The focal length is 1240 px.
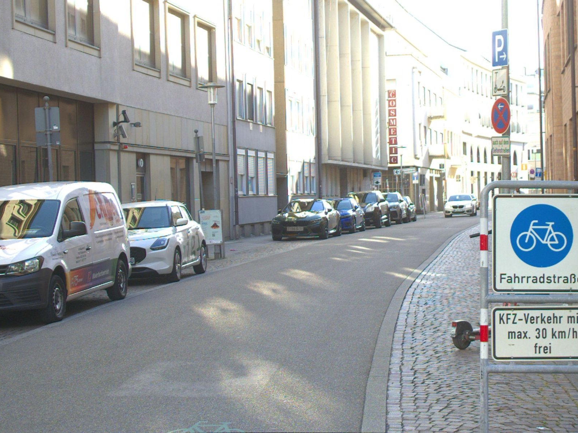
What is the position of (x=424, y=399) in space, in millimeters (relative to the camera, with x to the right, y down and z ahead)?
(1024, 1374, 9379)

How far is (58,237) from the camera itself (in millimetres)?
15825

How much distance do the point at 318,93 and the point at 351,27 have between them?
423 inches

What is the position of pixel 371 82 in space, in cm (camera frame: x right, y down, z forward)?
(460, -746, 6929)

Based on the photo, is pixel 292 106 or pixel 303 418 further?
pixel 292 106

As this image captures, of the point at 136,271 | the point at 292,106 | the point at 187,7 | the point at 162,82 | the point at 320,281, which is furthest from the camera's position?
the point at 292,106

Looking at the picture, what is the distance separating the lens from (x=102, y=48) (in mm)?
29029

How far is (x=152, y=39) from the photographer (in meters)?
33.7

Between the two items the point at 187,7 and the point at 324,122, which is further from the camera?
the point at 324,122

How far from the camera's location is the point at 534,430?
27.0 ft

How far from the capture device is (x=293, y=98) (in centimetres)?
5166

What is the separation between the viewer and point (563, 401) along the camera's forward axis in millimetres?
9399

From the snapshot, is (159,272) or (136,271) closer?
(136,271)

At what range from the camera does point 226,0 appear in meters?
40.8

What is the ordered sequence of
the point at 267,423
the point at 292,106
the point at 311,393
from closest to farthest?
the point at 267,423 → the point at 311,393 → the point at 292,106

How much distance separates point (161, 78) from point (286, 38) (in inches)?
722

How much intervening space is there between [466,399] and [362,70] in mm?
60697

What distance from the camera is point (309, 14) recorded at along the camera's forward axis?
54608 millimetres

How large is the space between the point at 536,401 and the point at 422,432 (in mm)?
1543

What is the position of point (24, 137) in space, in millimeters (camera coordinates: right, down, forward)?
(-5466, -1632, 25549)

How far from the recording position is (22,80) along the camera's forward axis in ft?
80.0

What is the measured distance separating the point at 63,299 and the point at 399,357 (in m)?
5.49

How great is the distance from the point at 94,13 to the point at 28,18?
5282mm
